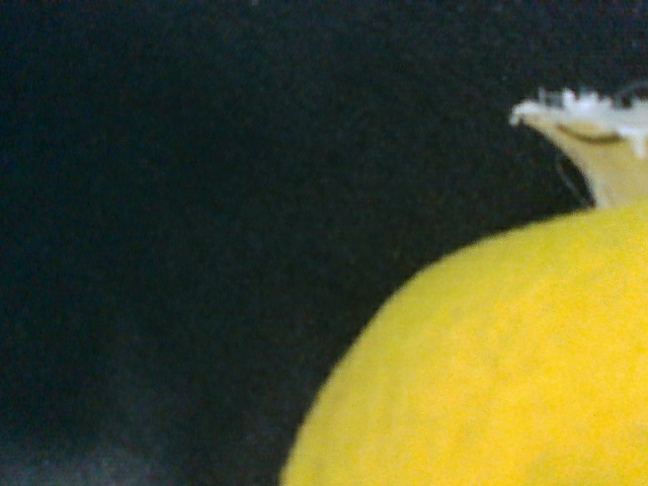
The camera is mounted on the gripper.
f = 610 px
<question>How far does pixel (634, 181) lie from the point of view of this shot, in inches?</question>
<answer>2.2 inches or so.</answer>
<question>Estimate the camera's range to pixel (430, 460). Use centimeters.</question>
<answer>The camera is 3.8 centimeters from pixel (430, 460).</answer>
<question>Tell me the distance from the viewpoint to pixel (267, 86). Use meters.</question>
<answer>The depth is 0.083 meters.</answer>
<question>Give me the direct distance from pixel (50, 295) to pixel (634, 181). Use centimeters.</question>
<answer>Around 7.2 centimeters, point to point.</answer>
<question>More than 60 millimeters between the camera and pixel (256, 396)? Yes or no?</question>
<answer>Yes.</answer>
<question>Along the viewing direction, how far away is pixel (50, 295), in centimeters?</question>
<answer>Approximately 8.4 centimeters.</answer>
